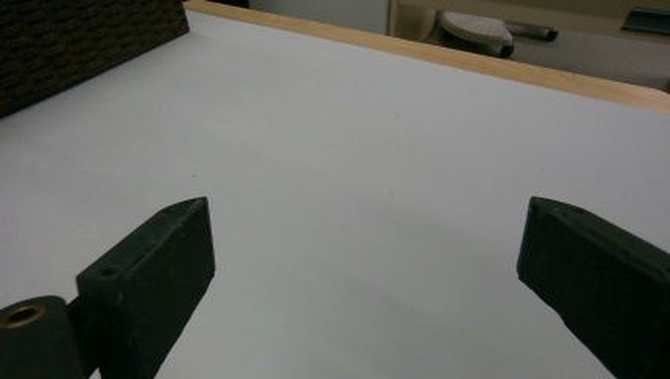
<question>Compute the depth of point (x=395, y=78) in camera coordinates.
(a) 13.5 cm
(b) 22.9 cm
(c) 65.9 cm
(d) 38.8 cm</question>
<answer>d</answer>
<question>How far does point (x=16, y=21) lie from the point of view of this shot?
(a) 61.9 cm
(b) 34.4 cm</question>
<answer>b</answer>
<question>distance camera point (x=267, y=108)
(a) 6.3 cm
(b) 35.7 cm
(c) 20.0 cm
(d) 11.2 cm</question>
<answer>b</answer>
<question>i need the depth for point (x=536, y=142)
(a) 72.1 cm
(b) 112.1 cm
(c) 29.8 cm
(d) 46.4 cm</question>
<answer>c</answer>
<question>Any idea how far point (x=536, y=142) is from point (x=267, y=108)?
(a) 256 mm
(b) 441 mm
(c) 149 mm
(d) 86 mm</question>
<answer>a</answer>
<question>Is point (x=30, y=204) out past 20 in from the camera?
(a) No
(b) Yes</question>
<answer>a</answer>
